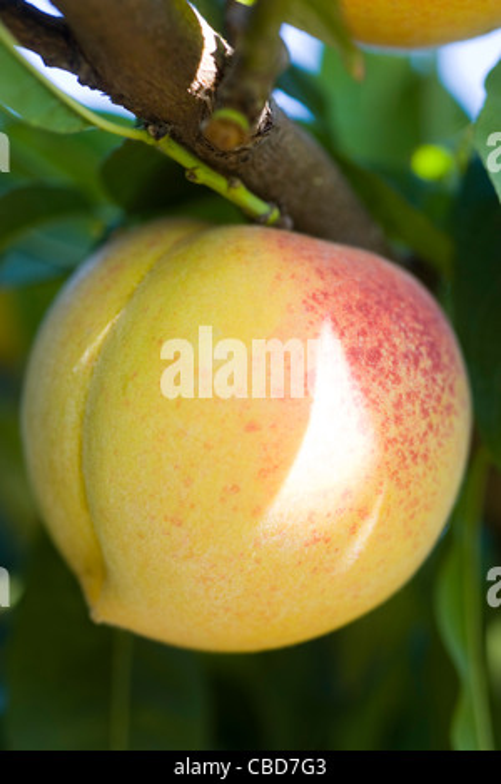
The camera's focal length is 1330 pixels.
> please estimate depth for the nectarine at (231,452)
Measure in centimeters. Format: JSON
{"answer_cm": 19.5}
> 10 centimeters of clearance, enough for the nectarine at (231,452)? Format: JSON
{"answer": true}
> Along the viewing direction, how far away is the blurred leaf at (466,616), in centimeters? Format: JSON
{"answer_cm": 25.2}
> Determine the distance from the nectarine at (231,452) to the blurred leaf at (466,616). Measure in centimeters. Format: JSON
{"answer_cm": 8.0}
